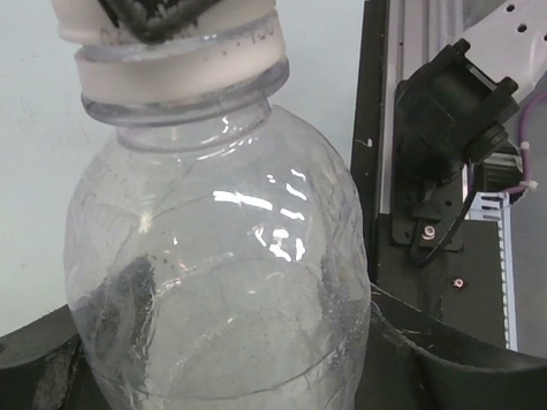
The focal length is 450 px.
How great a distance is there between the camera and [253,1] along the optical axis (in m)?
0.065

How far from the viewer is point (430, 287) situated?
0.439 metres

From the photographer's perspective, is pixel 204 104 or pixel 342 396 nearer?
pixel 204 104

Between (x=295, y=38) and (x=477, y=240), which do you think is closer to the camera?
(x=477, y=240)

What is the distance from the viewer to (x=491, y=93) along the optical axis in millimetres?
348

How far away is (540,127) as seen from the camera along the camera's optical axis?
0.514 meters

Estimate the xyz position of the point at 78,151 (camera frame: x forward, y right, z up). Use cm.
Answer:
(49.8, -22.2, 6.1)

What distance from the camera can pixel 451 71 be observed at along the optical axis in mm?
360

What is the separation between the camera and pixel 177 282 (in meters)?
0.073

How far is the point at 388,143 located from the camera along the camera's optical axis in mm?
501

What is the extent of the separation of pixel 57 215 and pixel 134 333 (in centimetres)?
44.5

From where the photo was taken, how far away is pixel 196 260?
0.074m

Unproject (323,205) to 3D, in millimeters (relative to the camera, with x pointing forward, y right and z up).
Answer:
(85, 9, 0)

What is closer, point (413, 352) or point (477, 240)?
point (413, 352)

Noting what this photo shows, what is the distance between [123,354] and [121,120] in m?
0.039

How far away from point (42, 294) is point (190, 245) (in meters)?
0.429

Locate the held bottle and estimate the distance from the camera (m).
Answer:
(222,326), 0.075 m

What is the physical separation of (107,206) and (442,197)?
1.425 feet
